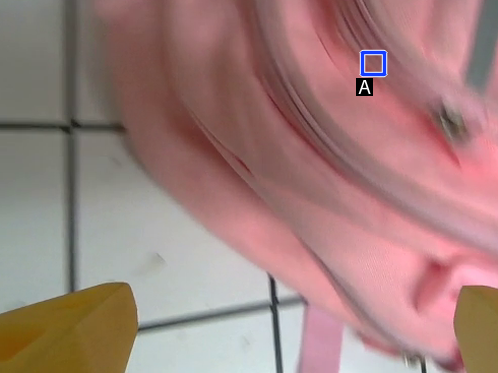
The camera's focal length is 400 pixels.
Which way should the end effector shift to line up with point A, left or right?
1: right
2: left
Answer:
1: right
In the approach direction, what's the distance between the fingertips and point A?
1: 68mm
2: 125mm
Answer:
1: 68mm
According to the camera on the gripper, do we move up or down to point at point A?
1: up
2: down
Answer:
1: up
